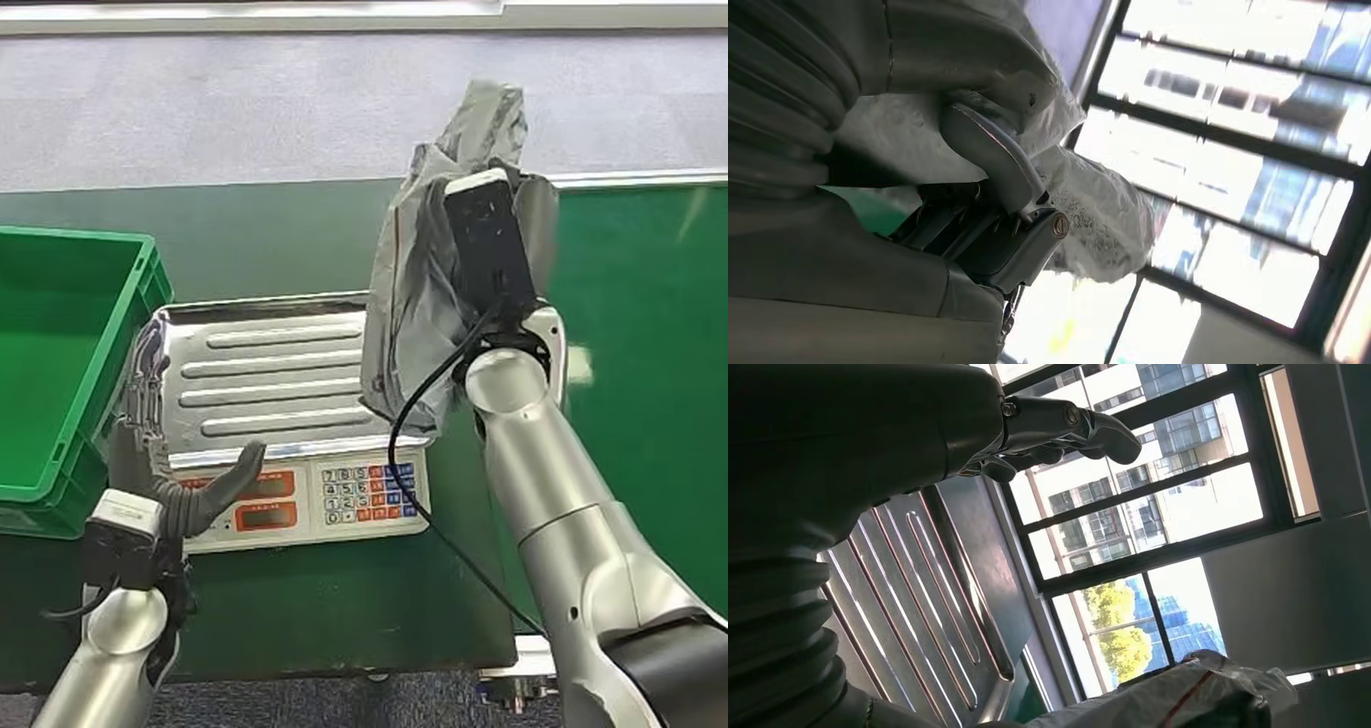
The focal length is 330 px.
Prompt: For this image, determine the depth of the point at <1144, 461>. (Unit: cm) Round it.
Response: 297 cm.

